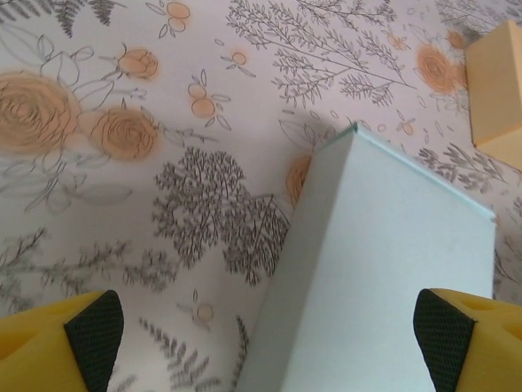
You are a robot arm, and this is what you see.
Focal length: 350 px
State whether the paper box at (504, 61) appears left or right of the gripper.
Right.

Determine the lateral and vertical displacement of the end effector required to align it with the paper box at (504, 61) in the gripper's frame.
Right 7.5 in, up 1.5 in.

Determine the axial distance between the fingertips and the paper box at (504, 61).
~8.6 in.

